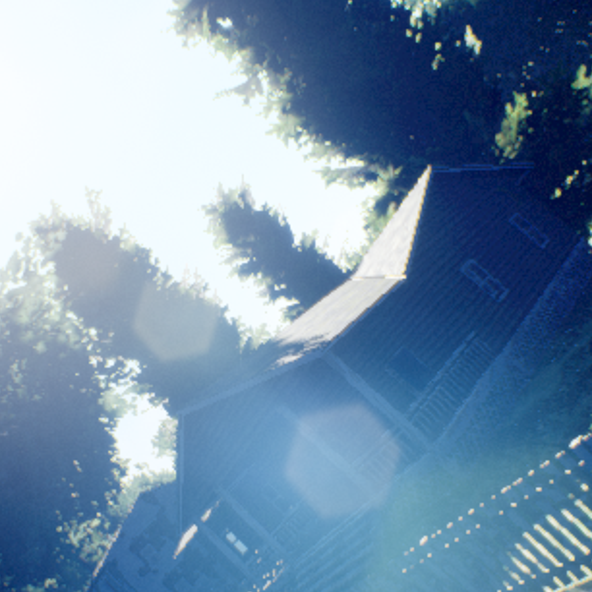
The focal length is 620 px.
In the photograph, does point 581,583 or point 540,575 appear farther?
point 540,575

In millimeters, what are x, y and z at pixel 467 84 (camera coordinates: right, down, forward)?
(6831, -8357, 27236)

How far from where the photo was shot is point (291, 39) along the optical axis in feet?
104

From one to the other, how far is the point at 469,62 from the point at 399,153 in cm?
605

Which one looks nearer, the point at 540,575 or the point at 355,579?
the point at 540,575

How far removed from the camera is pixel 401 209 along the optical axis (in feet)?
76.2

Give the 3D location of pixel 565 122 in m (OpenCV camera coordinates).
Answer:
(11.36, -7.10, 28.64)

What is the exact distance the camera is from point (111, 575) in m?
41.3

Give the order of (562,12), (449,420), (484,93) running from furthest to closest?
(562,12) > (484,93) > (449,420)

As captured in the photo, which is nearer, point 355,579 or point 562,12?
point 355,579

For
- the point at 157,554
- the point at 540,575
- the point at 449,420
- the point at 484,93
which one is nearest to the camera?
the point at 540,575

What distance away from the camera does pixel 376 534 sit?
15337 millimetres

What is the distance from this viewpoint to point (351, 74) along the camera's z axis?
2915 cm

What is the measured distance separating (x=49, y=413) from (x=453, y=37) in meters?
25.5

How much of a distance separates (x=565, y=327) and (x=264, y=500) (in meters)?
14.2

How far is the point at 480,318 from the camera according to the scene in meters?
18.8

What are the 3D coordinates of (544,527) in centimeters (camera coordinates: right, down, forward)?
(263, 248, 652)

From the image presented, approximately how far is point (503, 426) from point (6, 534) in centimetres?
2444

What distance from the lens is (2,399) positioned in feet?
92.0

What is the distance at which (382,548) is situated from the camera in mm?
15135

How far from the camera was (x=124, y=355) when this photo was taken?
28.0 metres

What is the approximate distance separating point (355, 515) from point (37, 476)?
1955 cm

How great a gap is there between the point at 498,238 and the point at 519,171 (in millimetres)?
5499
